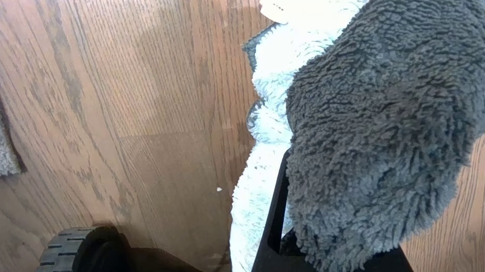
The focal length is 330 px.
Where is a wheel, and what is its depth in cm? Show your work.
Location: (83, 256)
Edges: (40, 260), (125, 258)
Size in the image = √((125 − 40)² + (260 − 258)²) = 85 px
Actual size ≈ 12.0 cm
Depth = focal length × actual size / size in the image = 330 × 12.0 / 85 = 46.6 cm
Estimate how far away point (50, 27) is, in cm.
41.5
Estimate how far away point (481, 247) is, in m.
0.566
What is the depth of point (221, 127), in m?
0.470
